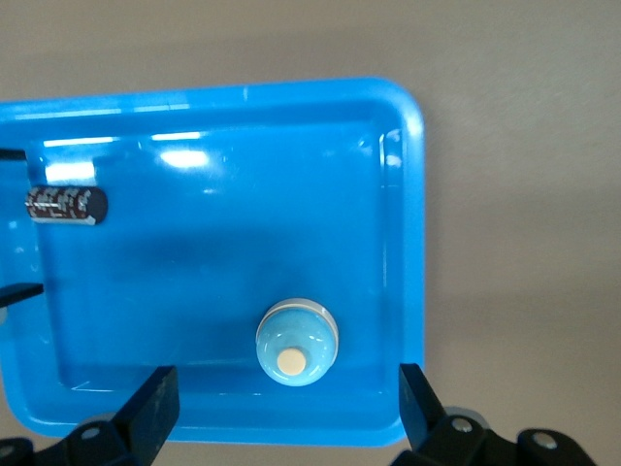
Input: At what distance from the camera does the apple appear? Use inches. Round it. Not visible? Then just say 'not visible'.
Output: not visible
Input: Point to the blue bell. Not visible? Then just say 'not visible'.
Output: (x=297, y=341)
